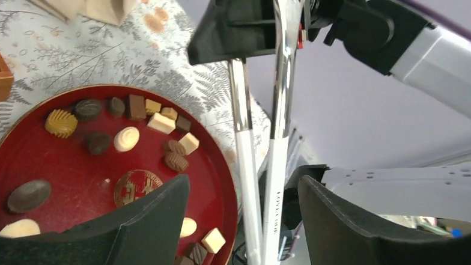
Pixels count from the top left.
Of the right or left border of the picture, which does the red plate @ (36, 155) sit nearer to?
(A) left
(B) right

A

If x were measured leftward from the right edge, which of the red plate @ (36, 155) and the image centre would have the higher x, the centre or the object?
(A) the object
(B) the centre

A

